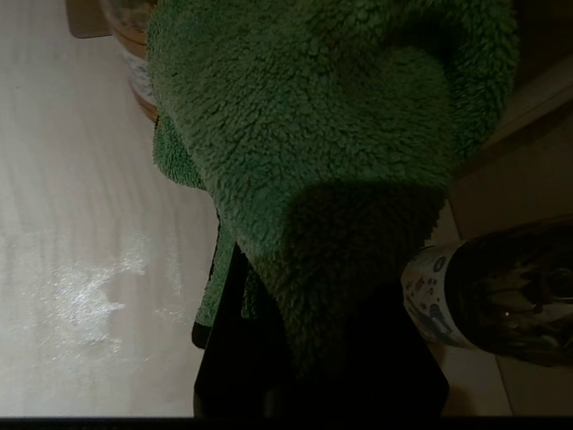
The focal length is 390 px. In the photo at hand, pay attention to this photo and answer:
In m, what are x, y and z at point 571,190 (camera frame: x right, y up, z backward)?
(0.144, 0.013, -0.200)

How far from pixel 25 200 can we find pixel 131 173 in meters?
0.077

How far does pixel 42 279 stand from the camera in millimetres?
257

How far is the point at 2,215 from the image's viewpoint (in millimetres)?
261

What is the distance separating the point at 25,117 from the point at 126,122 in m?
0.075

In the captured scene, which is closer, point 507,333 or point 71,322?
point 507,333

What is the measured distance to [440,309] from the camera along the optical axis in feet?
0.645

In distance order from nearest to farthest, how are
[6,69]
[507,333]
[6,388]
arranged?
[507,333] < [6,388] < [6,69]

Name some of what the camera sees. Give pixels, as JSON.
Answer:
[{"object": "cloth", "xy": [314, 119]}]

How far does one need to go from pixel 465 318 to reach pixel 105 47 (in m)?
0.318

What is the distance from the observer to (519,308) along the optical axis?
0.153 metres

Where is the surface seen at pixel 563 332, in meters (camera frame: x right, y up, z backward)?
(0.101, -0.043, -0.143)

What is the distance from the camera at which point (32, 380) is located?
0.242 meters

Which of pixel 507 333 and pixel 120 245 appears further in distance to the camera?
pixel 120 245

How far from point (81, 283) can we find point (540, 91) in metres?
0.288

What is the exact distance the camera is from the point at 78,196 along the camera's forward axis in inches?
10.75

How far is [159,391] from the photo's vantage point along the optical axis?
0.834 feet

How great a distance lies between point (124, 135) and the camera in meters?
0.289
